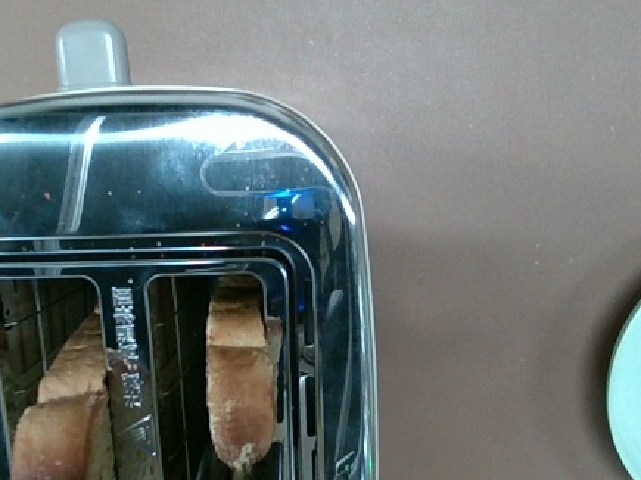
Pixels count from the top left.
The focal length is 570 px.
Need the farther of the surface at 128,283 and the surface at 9,53 from the camera.
a) the surface at 9,53
b) the surface at 128,283

a

Need the farther of the surface at 428,53 and the surface at 196,165 from the camera.
a) the surface at 196,165
b) the surface at 428,53

b

What's the as-the-crow-flies distance from the surface at 195,21 to the surface at 389,181?
a) 0.071 m
b) 0.016 m
c) 0.148 m
d) 0.034 m

c

Estimate the camera's range to the surface at 389,181.
a) 0.199 m
b) 0.348 m
c) 0.607 m

b

